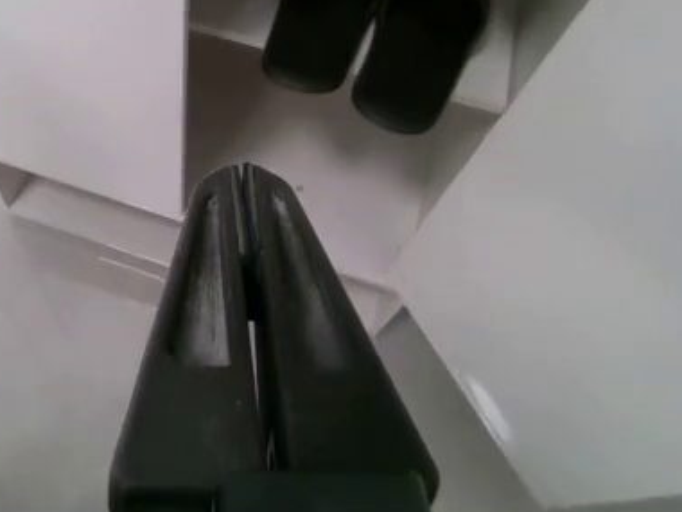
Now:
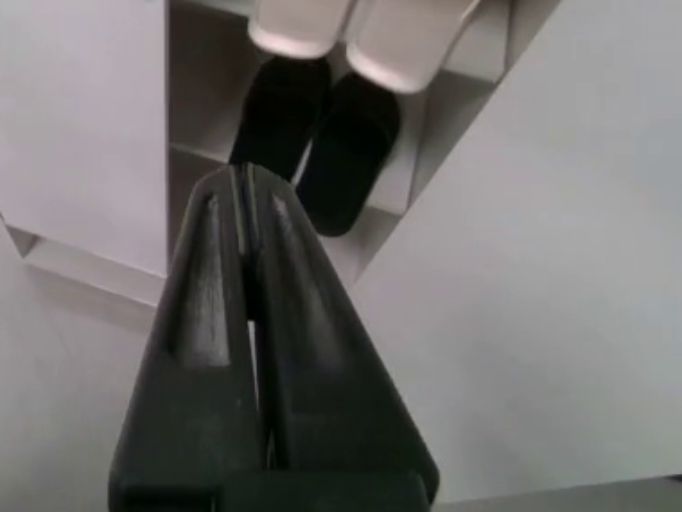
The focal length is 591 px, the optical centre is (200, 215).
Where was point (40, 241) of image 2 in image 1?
[31, 185]
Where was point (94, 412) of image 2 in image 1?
[90, 394]
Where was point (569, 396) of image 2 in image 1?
out of view
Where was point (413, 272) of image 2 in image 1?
[530, 173]
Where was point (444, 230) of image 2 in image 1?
[595, 89]
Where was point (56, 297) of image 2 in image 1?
[47, 256]
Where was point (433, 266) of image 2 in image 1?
[568, 154]
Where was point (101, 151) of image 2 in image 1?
[98, 16]
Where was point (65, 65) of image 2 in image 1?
out of view
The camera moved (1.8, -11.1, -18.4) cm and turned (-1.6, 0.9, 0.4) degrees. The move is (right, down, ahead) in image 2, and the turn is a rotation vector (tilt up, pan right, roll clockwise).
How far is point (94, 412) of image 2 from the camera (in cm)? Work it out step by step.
Same point in image 1: (90, 394)
Lens distortion: small
Without the rotation = (90, 394) rotated by (1.6, -0.9, -0.4) degrees = (82, 377)
Disparity in y = 377 - 412 = -35 px
Pixels from centre = 377 - 215 = 162 px
Depth = (focal length * move down - pixels from centre * move ahead) / disparity = (591 * (-11.1) - 162 * (-18.4)) / (-35) = (-6560.1 - (-2980.8)) / (-35) = -3579.3 / (-35) = 102.3 cm
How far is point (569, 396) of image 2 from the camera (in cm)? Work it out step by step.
Same point in image 1: out of view, so can't triangulate
Depth: about 50.2 cm
